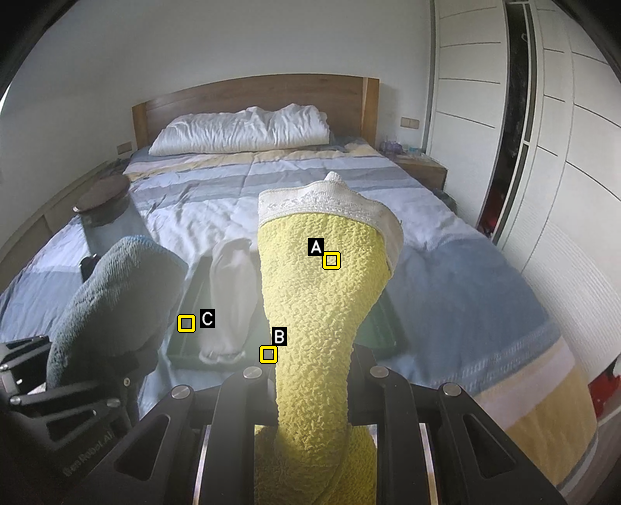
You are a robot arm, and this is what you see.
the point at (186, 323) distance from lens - 33.3 cm
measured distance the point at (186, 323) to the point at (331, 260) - 32.3 cm
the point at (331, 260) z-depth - 10.0 cm
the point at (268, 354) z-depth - 9.0 cm
